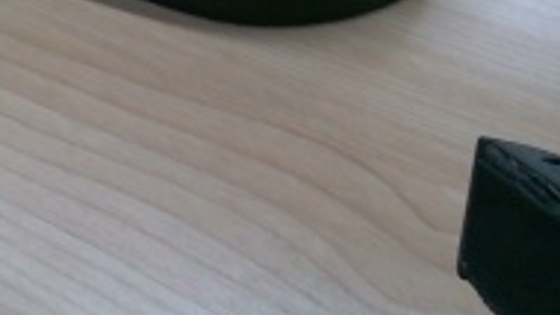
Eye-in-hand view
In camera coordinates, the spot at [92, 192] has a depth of 18.1 centimetres.
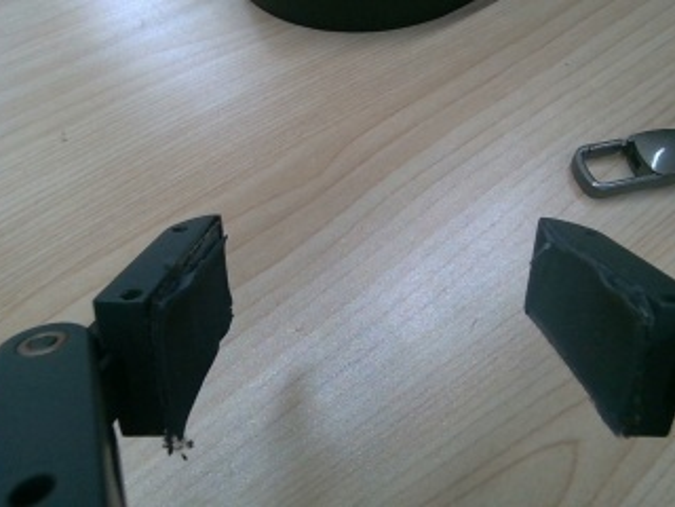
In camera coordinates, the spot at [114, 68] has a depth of 22.0 centimetres.
